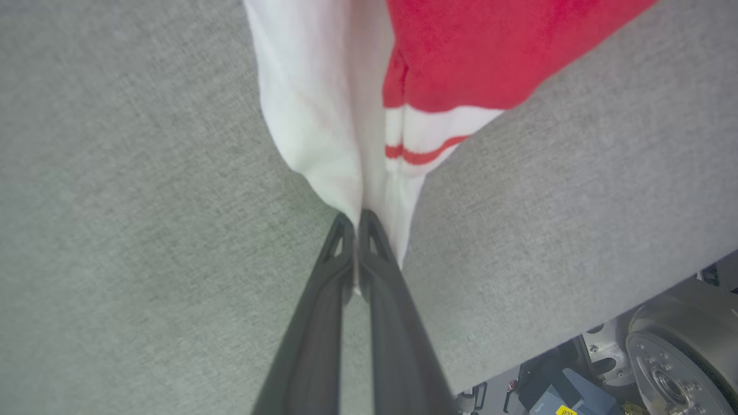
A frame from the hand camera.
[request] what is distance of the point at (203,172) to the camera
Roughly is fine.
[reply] 0.10 m
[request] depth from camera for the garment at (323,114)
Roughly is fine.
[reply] 0.09 m
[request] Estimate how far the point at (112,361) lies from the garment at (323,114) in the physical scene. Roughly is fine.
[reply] 0.15 m
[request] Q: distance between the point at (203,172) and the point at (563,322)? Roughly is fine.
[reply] 0.17 m
